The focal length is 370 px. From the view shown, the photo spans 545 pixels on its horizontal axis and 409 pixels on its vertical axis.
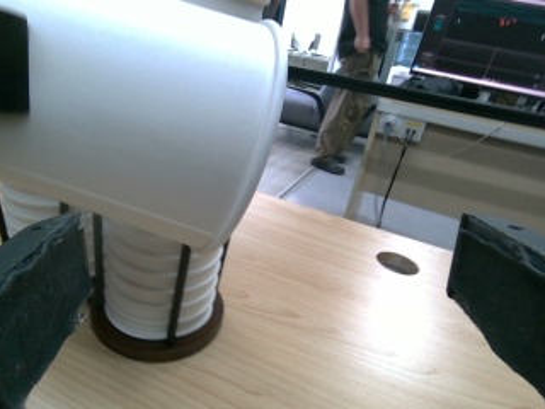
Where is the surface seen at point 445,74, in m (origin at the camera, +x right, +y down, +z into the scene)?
(0.768, -0.584, 1.728)

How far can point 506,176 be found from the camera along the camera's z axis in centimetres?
149.4

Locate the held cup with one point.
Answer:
(114, 109)

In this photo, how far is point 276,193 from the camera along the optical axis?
238.0cm

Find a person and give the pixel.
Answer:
(339, 121)

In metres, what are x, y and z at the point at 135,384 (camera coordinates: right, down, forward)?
(-0.091, 0.120, 0.238)

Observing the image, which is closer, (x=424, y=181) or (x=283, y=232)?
(x=283, y=232)

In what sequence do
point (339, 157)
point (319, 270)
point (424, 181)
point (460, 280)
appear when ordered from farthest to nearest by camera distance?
1. point (339, 157)
2. point (424, 181)
3. point (319, 270)
4. point (460, 280)

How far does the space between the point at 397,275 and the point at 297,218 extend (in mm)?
151

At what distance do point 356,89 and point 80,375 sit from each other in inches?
44.70

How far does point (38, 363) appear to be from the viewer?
6.1 cm

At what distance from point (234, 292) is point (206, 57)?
0.270 m

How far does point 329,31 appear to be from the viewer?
15.154 feet

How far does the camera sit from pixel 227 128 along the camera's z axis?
10.9cm

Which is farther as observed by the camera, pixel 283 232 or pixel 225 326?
pixel 283 232

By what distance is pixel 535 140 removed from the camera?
1.408 metres

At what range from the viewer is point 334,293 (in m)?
0.380

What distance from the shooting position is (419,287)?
42.5 cm

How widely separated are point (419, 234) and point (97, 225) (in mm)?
2224
